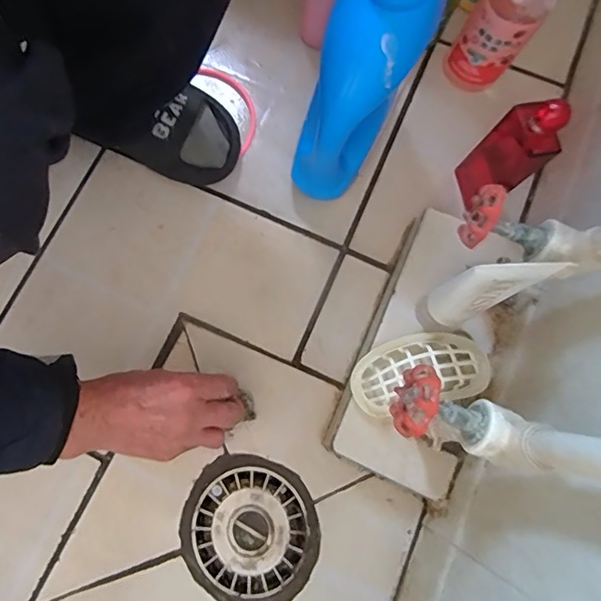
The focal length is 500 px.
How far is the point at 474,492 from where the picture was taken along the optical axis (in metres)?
0.45

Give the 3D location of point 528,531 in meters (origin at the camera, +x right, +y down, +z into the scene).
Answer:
(0.145, 0.148, 0.365)

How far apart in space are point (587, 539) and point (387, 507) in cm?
22.8

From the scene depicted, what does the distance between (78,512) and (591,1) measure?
837mm

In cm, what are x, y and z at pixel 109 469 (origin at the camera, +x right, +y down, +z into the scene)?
(-19.0, 16.5, 49.0)

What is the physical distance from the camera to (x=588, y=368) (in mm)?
376

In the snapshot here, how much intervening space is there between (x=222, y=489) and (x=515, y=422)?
0.936ft

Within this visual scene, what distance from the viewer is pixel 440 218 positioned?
0.54 m

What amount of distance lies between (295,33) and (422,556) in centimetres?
58.5

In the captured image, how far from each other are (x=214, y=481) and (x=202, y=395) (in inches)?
4.47

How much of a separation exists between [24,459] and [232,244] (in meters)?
0.29

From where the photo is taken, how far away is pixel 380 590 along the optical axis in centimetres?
49.7

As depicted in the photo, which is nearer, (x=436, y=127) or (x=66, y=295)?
(x=66, y=295)

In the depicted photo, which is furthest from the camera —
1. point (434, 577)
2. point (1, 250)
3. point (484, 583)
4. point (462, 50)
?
point (462, 50)

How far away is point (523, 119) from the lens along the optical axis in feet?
1.50

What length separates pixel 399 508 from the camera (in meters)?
0.52

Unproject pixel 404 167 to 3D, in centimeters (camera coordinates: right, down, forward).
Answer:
(11.7, -15.5, 58.6)

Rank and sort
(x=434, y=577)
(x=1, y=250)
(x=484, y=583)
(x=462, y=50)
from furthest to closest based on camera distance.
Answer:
(x=462, y=50) > (x=434, y=577) > (x=484, y=583) > (x=1, y=250)

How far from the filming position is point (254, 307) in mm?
541

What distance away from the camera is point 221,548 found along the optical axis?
49.8 centimetres

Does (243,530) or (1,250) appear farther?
(243,530)

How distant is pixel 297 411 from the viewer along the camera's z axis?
20.77 inches

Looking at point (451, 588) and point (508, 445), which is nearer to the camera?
point (508, 445)
